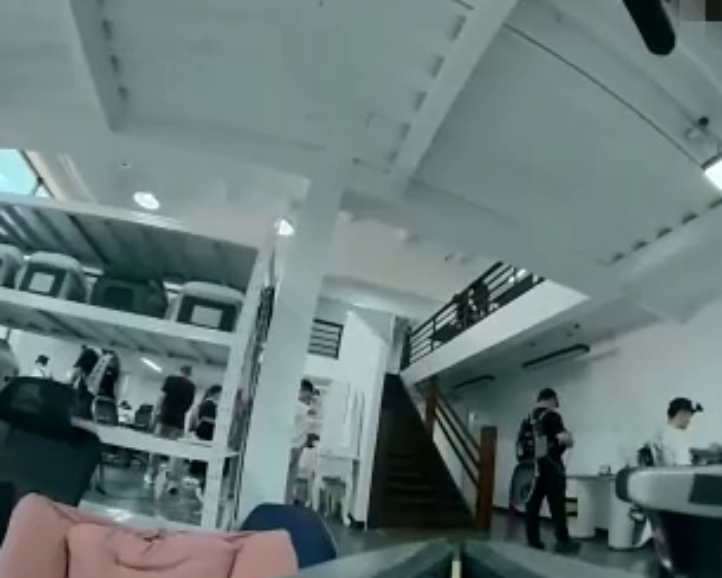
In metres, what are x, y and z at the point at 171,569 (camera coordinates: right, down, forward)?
(-0.444, 0.559, 0.603)

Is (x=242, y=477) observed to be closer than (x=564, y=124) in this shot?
Yes

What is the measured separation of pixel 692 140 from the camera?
58.98 inches

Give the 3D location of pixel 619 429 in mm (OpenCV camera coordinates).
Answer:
(2859, 1502, 3080)

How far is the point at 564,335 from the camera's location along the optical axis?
4.001 metres

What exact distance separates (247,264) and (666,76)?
224.0cm

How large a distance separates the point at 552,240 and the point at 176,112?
9.442 ft

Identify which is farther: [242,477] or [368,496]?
[368,496]

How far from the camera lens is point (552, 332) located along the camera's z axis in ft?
13.143

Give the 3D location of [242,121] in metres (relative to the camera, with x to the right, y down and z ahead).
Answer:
(-0.785, -1.087, 2.348)

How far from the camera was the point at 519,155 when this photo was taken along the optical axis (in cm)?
208.4

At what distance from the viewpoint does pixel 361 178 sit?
95.46 inches

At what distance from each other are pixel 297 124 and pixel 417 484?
420.1 cm

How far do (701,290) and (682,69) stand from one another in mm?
2425

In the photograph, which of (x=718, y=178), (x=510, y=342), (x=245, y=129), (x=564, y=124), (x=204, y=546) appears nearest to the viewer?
(x=204, y=546)

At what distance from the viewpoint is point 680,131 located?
4.905 ft

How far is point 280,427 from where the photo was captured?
66.60 inches

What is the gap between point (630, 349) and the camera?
10.903 feet

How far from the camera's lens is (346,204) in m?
2.469

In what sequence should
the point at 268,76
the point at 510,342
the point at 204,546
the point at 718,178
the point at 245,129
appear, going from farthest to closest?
1. the point at 510,342
2. the point at 245,129
3. the point at 268,76
4. the point at 718,178
5. the point at 204,546

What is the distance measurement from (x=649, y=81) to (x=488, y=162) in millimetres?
1056

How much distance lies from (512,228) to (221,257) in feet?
6.571

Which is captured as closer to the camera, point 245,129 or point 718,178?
point 718,178
